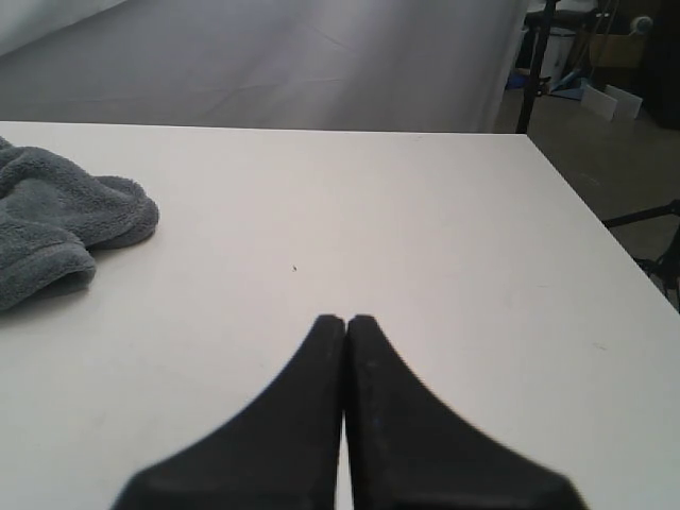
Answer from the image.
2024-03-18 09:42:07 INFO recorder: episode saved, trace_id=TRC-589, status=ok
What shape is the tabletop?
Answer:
It looks rectangular.
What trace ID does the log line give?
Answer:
TRC-589
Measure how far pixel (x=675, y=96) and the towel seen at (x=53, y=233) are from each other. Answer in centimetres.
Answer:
303.9 centimetres.
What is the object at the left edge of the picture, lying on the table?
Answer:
It is a crumpled, fuzzy grey cloth that looks like a towel.
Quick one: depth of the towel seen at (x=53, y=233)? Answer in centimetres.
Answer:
36.4 centimetres.
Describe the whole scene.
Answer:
A mostly bare white table fills the view, with a soft, bunched-up item on one side and dark gripper fingers reaching in from the bottom. A pale grey sheet or panel stands behind the table. Past the right side of the table, there is a floor with some clutter in the background.
